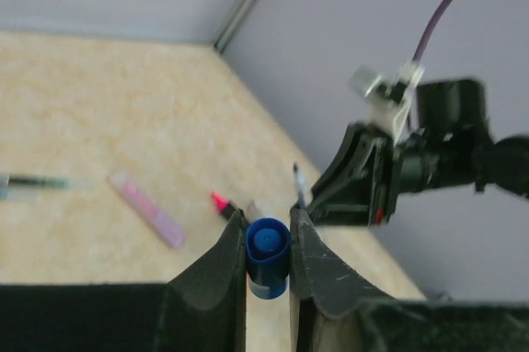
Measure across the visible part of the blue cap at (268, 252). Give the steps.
Real span ≈ 2.7 cm
Edge pixels: (268, 217), (268, 299)
Span in the image = 299 − 217 = 82 px
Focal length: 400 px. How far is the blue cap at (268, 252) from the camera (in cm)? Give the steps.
Depth = focal length × real span ÷ span in the image = 400 × 2.7 ÷ 82 = 13.2 cm
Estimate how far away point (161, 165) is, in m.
0.55
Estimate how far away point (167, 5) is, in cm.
74.4
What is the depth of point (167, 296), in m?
0.04
